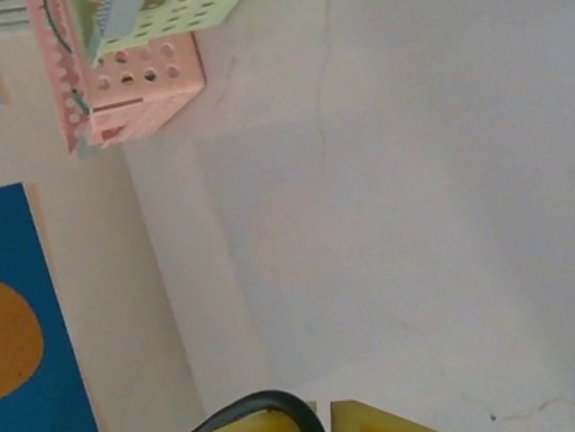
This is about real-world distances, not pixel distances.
A straight line from the spot at pixel column 130, row 365 to the spot at pixel column 349, row 105 would be 27.9 inches long.
Taking depth into account, the spot at pixel column 396, row 63 and the spot at pixel column 256, row 323 are 11.9 inches apart.
Comparing how far the spot at pixel column 276, row 354 and the spot at pixel column 278, row 70 are from the camera, the farther is the spot at pixel column 276, row 354.
